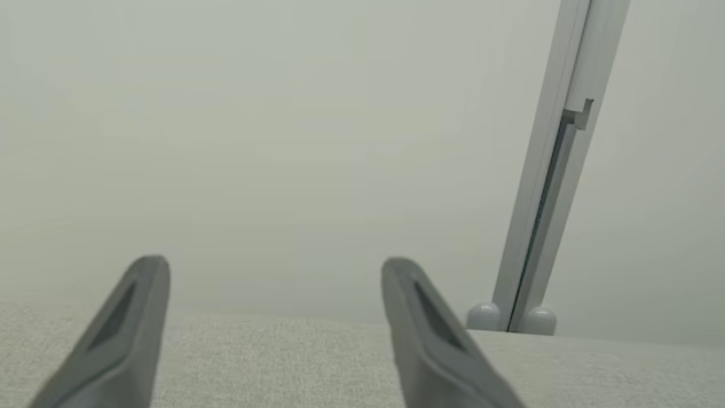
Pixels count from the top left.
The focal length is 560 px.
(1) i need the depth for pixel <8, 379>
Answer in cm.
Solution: about 30.7 centimeters
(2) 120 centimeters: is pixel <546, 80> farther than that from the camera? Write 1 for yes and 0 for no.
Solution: 0
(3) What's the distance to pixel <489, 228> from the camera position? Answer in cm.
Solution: about 69.9 centimeters
